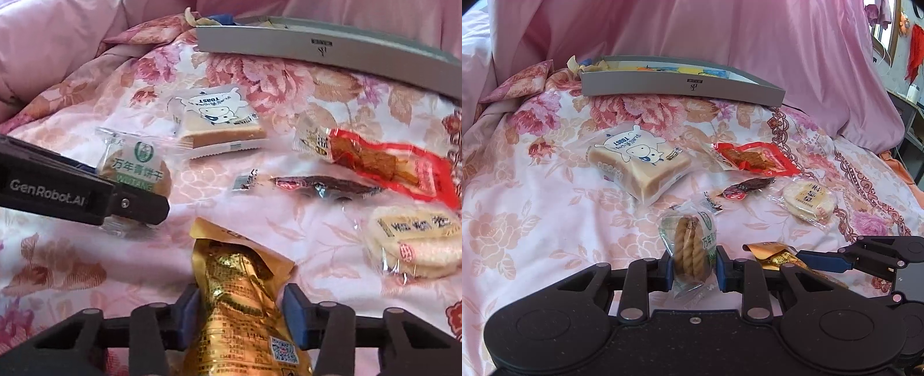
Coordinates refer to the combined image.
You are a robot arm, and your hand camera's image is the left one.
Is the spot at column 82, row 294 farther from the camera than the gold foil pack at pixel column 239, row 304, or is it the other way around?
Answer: Comparing how far the spot at column 82, row 294 and the gold foil pack at pixel column 239, row 304 are from the camera, the farther is the spot at column 82, row 294.
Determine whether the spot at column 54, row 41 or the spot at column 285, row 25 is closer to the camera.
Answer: Weighing the spot at column 54, row 41 against the spot at column 285, row 25 for camera distance, the nearer is the spot at column 54, row 41.
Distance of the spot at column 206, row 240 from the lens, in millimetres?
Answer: The spot at column 206, row 240 is at a depth of 147 mm.
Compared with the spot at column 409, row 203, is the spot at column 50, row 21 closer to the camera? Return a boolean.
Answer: False
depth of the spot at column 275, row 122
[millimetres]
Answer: Along the camera's viewing axis, the spot at column 275, row 122 is 321 mm out.
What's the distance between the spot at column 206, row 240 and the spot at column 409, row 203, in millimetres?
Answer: Measured point to point, the spot at column 206, row 240 and the spot at column 409, row 203 are 168 mm apart.
